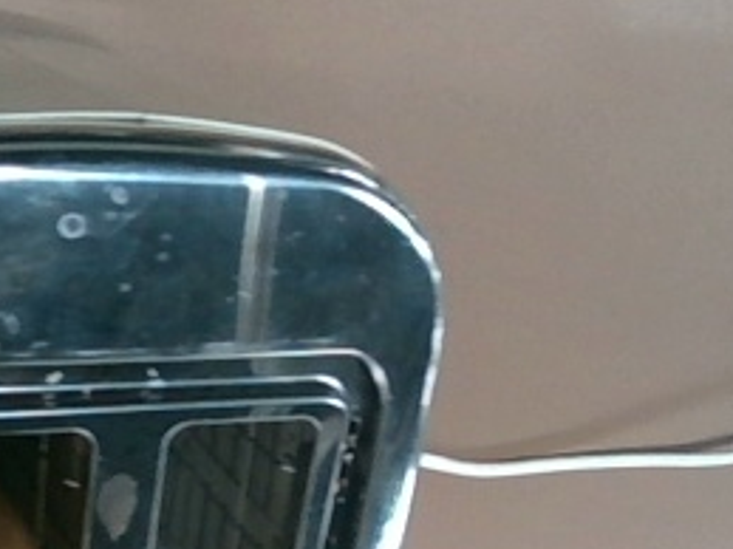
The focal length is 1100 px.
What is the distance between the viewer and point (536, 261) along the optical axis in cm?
51.2

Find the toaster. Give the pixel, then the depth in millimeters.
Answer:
[77,324], 202 millimeters

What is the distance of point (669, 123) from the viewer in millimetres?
526

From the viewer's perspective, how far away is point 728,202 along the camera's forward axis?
56.4 cm

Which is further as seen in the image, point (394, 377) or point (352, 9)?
point (352, 9)

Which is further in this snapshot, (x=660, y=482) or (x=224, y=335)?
(x=660, y=482)

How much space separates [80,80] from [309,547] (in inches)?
7.76

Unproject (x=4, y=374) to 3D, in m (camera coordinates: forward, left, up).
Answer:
(0.197, 0.067, -0.018)

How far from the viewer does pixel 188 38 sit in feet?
1.30

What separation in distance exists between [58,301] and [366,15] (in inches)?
10.14

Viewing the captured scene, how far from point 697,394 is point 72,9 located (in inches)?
15.17

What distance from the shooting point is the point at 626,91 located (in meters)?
0.51

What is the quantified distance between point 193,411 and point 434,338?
2.29 inches

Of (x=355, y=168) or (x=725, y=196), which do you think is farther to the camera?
(x=725, y=196)

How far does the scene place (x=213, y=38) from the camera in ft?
1.31

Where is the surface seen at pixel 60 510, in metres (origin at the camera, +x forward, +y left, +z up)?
(0.222, 0.064, -0.049)

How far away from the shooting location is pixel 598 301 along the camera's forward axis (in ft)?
1.77

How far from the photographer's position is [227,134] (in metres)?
0.22
